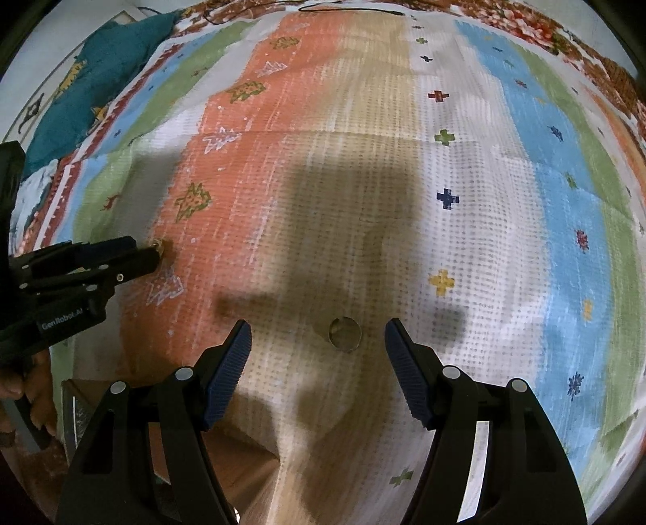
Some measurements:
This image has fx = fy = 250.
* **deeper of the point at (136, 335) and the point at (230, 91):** point at (230, 91)
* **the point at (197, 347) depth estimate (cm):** 14.1
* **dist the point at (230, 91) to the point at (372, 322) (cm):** 25.8
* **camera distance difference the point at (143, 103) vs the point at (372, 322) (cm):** 13.8
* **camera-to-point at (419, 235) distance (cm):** 14.2
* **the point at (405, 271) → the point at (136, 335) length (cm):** 19.9
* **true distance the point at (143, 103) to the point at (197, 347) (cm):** 41.5
